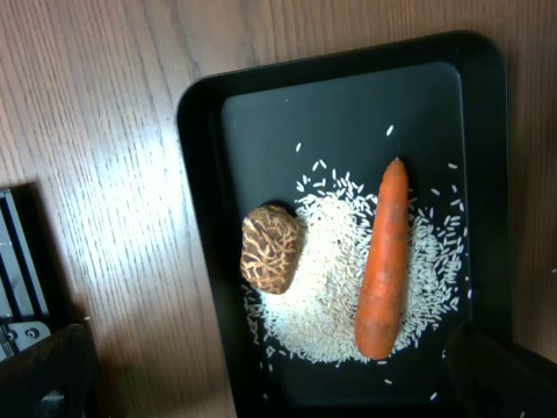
**Question:** Do you know how far the fingertips are from the black tray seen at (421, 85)? (in centimeters)
**Answer:** 20.5 cm.

**Question:** The carrot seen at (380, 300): nearer than 40 cm to the end effector's fingertips? Answer yes or no.
**Answer:** Yes.

